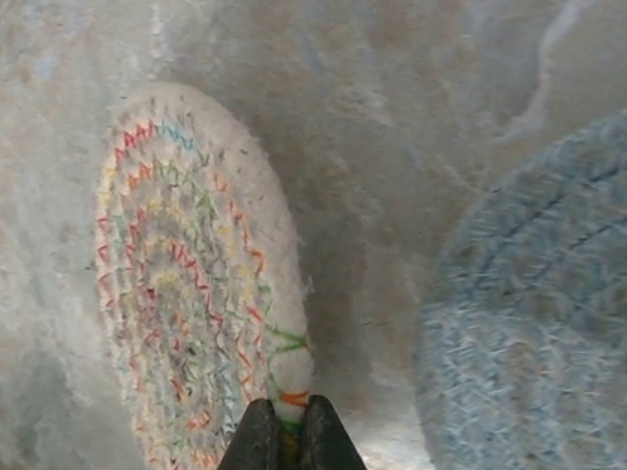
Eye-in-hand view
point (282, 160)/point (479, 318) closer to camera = point (479, 318)
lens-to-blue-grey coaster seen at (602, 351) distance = 9.9 cm
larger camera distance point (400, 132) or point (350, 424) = point (350, 424)
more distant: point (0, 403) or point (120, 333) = point (0, 403)
